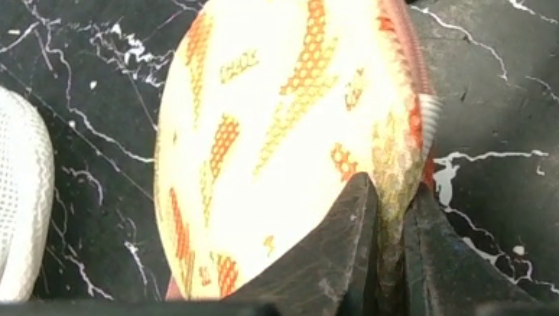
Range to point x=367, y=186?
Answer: roughly 13.6 cm
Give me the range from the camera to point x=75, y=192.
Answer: roughly 39.2 cm
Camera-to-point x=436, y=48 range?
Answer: roughly 29.2 cm
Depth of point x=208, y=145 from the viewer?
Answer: roughly 20.9 cm
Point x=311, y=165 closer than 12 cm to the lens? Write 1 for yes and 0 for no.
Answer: 0
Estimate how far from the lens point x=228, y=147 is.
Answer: roughly 19.9 cm
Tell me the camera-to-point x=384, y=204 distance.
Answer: roughly 12.8 cm
